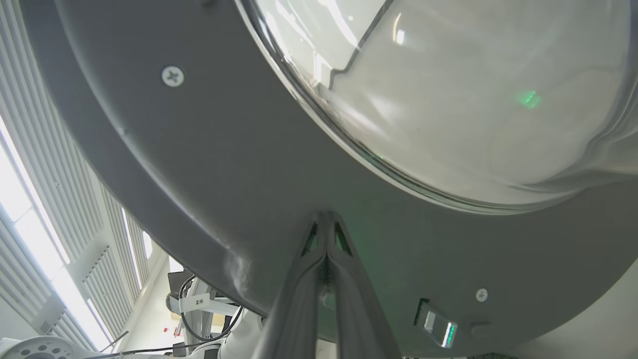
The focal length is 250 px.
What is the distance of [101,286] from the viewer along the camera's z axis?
6.957 feet

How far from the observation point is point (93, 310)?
80.86 inches
